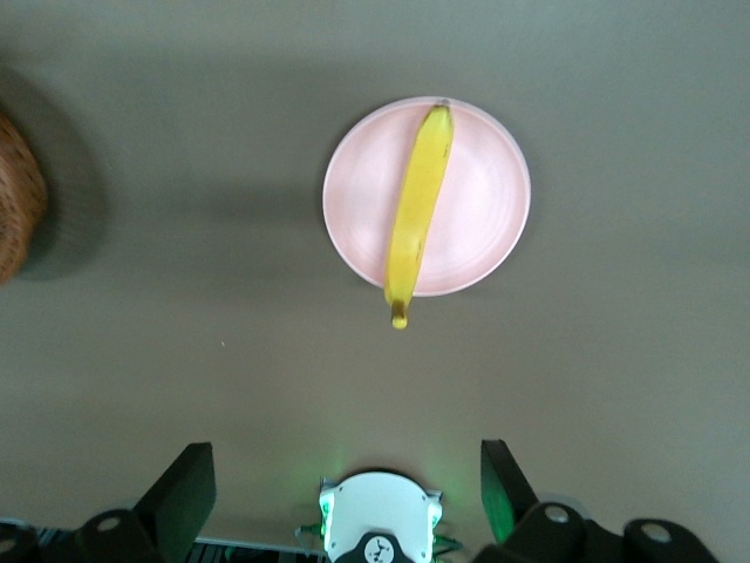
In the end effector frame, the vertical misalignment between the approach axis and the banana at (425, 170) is 13.3 centimetres up.
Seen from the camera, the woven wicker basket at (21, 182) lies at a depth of 42.3 centimetres.
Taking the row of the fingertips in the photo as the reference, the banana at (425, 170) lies above it.
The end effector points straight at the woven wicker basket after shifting 32.2 centimetres to the left and 12.4 centimetres up.
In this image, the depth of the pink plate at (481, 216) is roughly 45.3 centimetres.
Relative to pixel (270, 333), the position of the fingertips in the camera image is lower.
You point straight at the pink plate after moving 11.7 centimetres to the right and 9.2 centimetres up.
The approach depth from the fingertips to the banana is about 26.8 centimetres.
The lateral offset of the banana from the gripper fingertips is 5.7 centimetres to the right.
